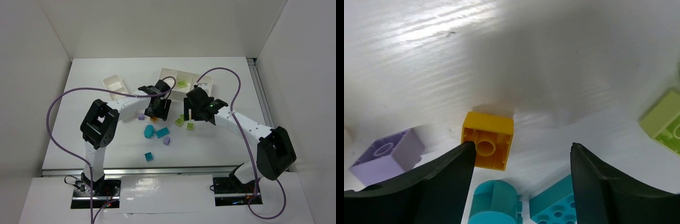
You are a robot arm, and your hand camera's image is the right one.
The orange lego @ (488, 140) is located 2.1 centimetres from the end effector's fingertips.
In the left-right direction, the teal brick @ (554, 209) is displaced from the claw by 2.7 centimetres to the right.
The distance from the camera to the teal brick @ (554, 209) comes out to 18.2 centimetres.
The left/right gap between the gripper fingers and the lavender lego @ (387, 155) measures 8.4 centimetres to the left.
The gap between the jaw tips and the teal cylinder lego @ (494, 218) is about 6.1 centimetres.
